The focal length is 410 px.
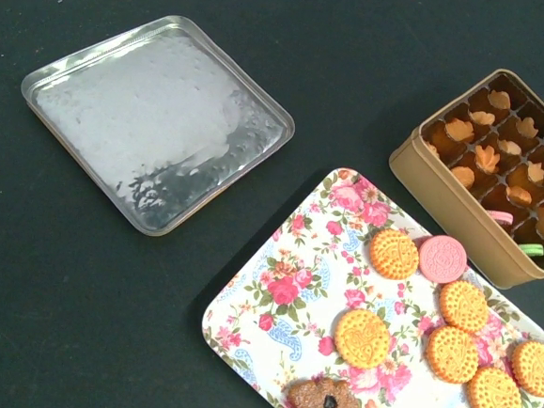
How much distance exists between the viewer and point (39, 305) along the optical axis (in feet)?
0.976

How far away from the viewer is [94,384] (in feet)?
0.935

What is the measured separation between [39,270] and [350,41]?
1.342 ft

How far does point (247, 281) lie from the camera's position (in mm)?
339

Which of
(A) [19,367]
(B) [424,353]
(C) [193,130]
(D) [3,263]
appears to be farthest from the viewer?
(C) [193,130]

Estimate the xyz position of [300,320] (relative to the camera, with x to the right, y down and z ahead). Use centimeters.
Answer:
(2.3, 9.6, 33.6)

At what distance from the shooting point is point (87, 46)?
0.401m

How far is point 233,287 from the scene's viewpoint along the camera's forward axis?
12.95 inches

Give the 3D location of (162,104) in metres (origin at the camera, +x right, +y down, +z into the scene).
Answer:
(-0.104, -0.093, 0.390)

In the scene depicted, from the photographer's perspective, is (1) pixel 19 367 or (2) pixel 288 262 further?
(2) pixel 288 262

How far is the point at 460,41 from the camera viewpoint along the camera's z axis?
54.7cm

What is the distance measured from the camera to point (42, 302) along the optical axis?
11.76 inches

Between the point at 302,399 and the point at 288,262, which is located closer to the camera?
the point at 302,399

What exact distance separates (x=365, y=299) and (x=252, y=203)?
133 millimetres

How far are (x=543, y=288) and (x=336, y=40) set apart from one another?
35.5 centimetres

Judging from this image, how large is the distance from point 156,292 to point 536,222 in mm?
354

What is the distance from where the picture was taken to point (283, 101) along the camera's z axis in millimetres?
431

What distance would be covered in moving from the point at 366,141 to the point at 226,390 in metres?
0.280

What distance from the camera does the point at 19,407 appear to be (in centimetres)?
26.9

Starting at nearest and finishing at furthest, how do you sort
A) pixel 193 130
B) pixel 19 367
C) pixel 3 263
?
pixel 19 367
pixel 3 263
pixel 193 130

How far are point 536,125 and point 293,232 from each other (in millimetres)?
311

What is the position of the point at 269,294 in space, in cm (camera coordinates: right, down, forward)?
(-0.2, 7.6, 33.9)

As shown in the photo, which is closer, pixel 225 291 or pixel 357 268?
pixel 225 291
